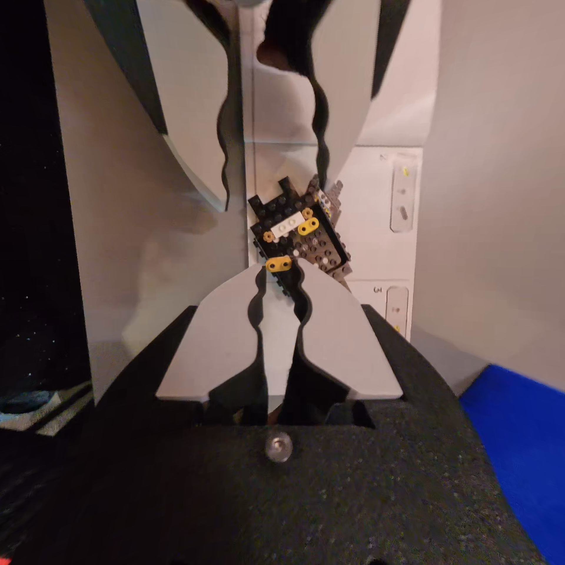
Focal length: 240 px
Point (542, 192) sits 18.0 cm from the camera.
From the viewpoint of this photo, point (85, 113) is 15.9 cm away.
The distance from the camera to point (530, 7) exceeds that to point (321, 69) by 6.6 cm.
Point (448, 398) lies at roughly 6.2 cm from the camera.
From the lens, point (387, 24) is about 8.8 cm away.
